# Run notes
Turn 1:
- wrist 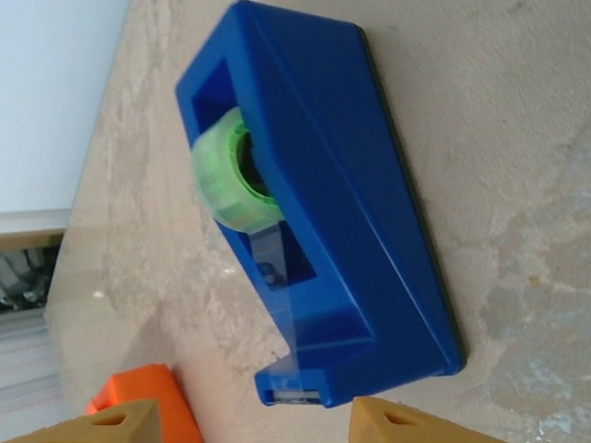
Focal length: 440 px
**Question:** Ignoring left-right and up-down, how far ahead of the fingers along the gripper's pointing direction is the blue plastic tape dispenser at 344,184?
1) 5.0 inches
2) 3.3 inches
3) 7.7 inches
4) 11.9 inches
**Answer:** 2

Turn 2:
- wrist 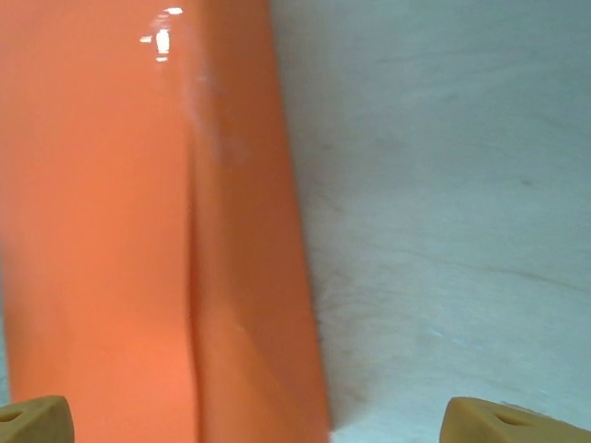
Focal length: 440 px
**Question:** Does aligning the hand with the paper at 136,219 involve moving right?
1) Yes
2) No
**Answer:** 2

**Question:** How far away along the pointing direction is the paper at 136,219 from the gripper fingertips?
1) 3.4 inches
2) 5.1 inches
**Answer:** 1

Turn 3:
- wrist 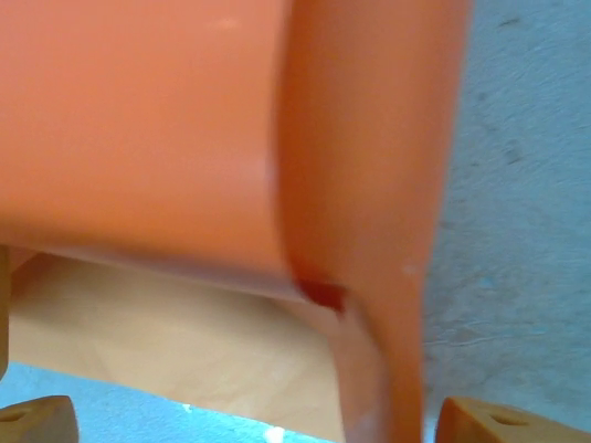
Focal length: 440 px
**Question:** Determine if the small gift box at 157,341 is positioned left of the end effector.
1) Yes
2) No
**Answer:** 1

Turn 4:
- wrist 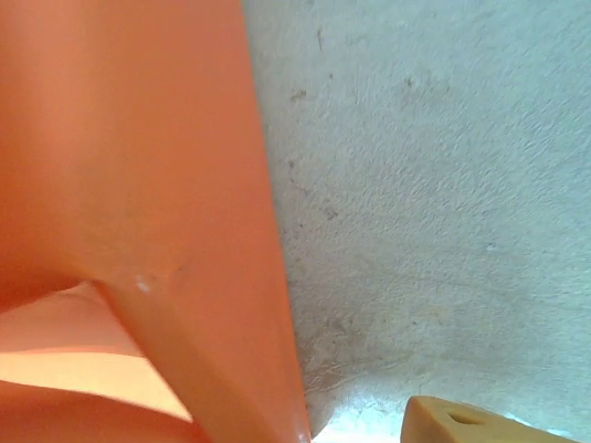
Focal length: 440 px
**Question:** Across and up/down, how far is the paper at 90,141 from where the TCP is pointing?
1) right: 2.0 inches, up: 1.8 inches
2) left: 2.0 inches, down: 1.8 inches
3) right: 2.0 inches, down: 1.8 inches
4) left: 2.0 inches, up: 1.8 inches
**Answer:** 4

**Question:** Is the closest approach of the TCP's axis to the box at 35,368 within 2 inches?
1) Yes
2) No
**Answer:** 2

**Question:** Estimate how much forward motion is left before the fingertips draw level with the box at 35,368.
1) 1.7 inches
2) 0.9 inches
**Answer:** 1

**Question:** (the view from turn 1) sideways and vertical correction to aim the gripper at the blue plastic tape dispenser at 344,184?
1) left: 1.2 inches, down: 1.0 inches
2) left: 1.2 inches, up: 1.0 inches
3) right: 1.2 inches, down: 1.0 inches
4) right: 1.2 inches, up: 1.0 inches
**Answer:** 4

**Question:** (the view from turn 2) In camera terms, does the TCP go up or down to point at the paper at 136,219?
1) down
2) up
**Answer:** 2

